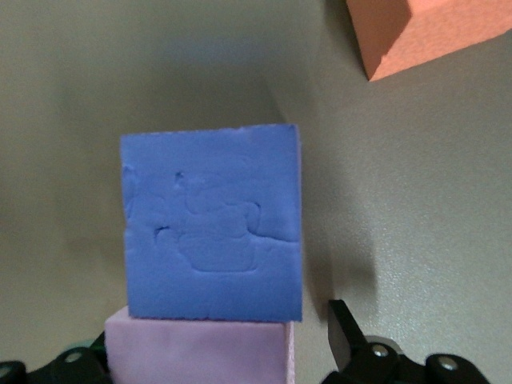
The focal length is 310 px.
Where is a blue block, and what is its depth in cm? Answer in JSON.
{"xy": [212, 196], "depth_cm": 9.5}
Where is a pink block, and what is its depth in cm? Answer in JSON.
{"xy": [148, 351], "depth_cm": 10.1}
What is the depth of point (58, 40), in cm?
16.8
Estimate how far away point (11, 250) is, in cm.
17.8
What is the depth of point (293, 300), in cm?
9.4
